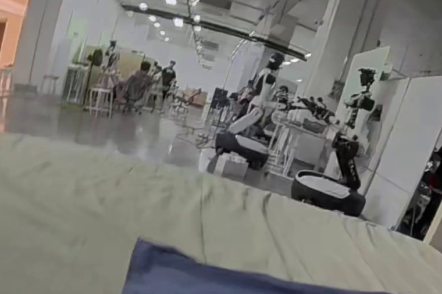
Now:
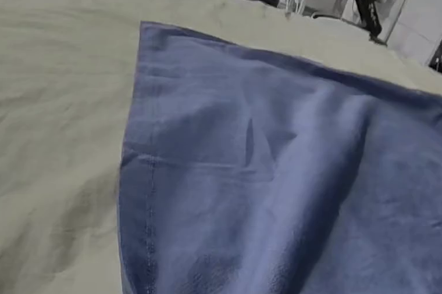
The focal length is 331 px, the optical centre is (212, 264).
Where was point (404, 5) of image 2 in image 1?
[382, 156]
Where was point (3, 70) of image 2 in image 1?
[21, 287]
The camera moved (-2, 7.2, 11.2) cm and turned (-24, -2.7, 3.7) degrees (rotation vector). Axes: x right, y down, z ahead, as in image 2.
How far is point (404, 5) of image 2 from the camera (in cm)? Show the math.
Same point in image 1: (382, 156)
Lens distortion: too large to triangulate
Depth by eye ~ 233.3 cm
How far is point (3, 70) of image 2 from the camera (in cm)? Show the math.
Same point in image 1: (21, 287)
Lens distortion: too large to triangulate
Depth by eye ~ 22.7 cm
